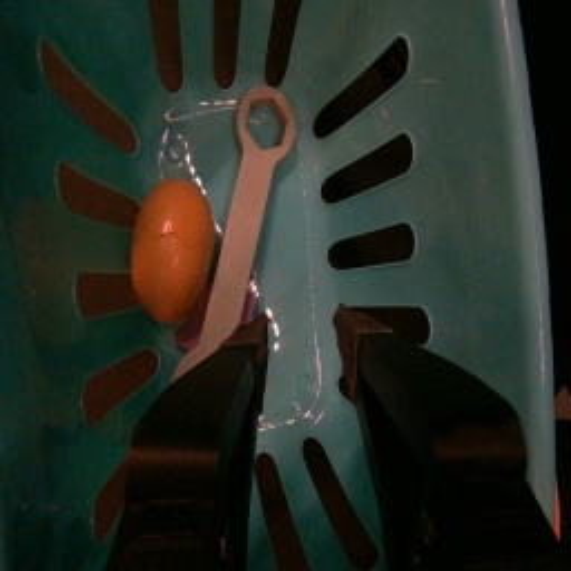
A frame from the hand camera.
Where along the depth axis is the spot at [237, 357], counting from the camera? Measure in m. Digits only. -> 0.105
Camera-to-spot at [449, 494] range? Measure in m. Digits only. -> 0.069
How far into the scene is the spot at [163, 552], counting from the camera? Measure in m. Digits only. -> 0.064
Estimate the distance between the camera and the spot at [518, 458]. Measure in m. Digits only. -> 0.071
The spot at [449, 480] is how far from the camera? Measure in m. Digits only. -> 0.070
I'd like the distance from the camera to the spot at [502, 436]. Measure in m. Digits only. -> 0.071
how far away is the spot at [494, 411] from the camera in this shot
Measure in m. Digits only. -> 0.073
